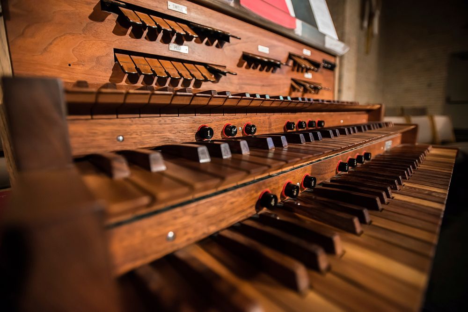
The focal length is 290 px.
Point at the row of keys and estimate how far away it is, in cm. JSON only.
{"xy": [168, 68], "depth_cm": 32.6}
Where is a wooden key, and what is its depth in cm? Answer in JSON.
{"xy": [267, 259], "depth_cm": 17.7}
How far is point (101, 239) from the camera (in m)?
0.131
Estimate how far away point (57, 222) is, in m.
0.121
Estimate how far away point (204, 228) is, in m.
0.209
